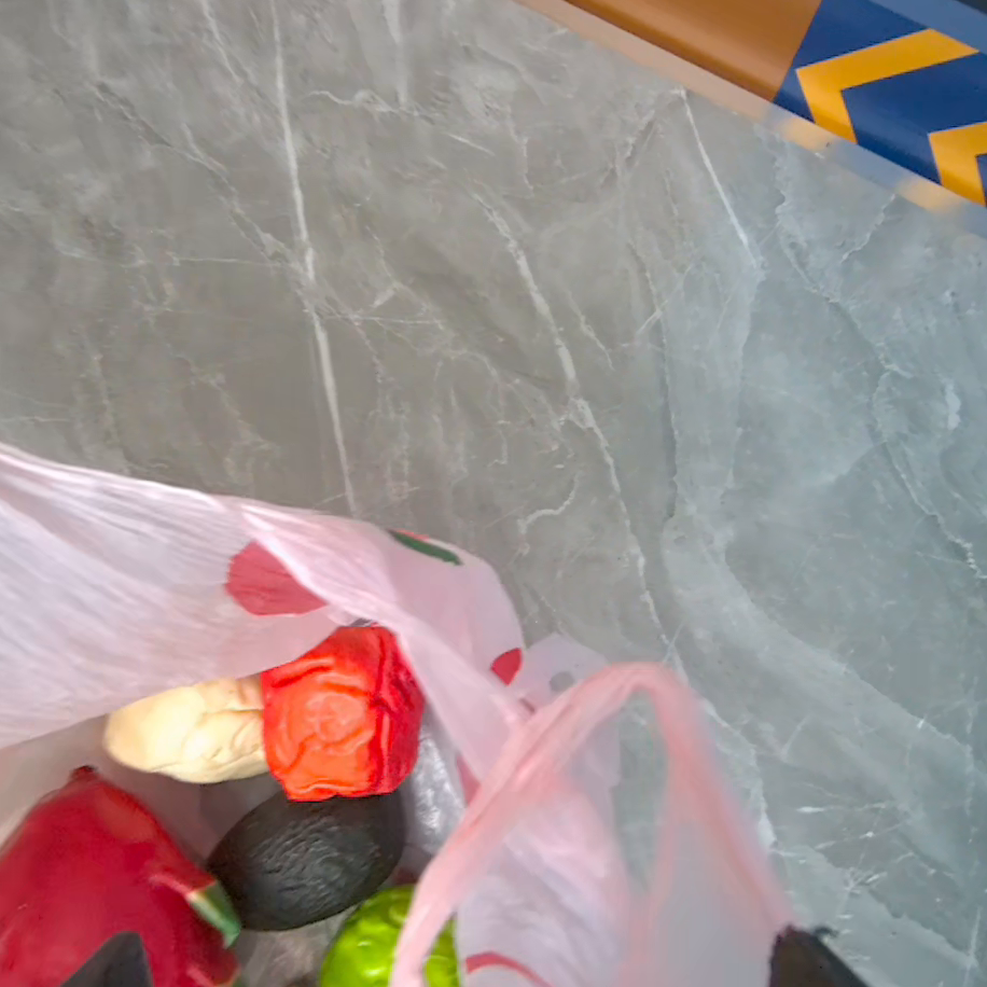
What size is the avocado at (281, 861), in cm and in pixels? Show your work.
Real size ≈ 7.8 cm
Edge pixels: (208, 865), (398, 856)
Size in the image = √((398 - 208)² + (865 - 856)²) = 190 px
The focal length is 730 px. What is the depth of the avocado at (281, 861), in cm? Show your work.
Distance = focal length · real size / size in the image = 730 · 7.8 / 190 = 30.0 cm
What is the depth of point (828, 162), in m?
0.417
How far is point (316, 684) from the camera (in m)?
0.293
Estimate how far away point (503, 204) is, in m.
0.415
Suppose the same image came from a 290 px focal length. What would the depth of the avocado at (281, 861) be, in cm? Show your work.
Distance = focal length · real size / size in the image = 290 · 7.8 / 190 = 11.9 cm
